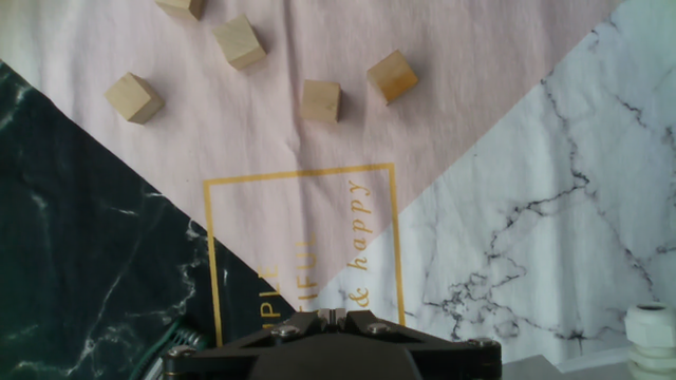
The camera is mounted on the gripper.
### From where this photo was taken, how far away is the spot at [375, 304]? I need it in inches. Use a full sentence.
The depth of the spot at [375, 304] is 16.8 inches.

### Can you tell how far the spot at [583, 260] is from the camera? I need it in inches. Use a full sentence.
The camera sees the spot at [583, 260] at a depth of 16.6 inches.

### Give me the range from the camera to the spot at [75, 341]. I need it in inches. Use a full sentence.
The photo places the spot at [75, 341] at a depth of 17.0 inches.

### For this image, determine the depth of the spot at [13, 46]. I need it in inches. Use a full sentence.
The estimated depth of the spot at [13, 46] from the camera is 16.8 inches.

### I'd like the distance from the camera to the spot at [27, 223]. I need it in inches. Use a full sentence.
Seen from the camera, the spot at [27, 223] lies at a depth of 16.9 inches.

